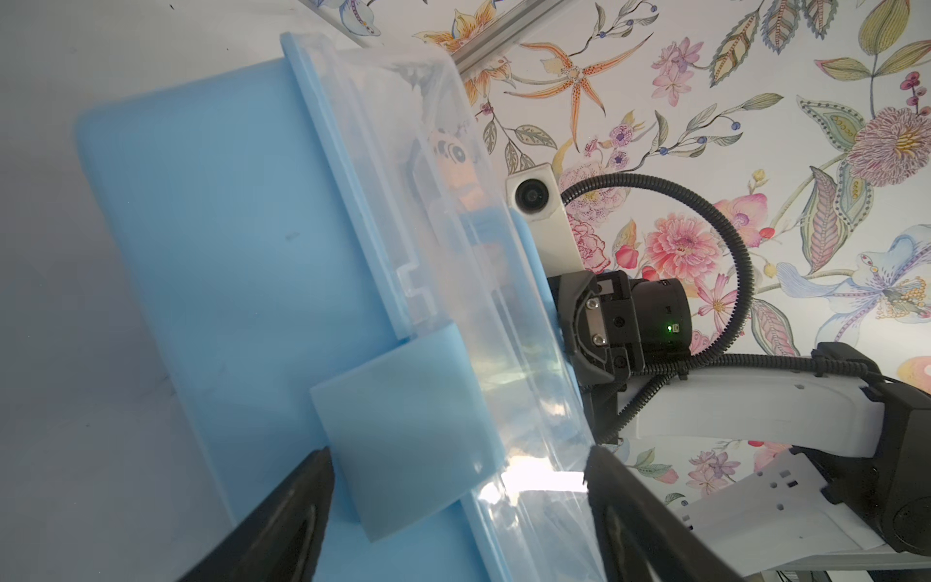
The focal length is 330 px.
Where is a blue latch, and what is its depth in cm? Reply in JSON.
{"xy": [403, 443], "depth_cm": 9.9}
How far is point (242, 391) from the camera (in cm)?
9.8
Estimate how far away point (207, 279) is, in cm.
9.6
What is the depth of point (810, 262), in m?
0.533
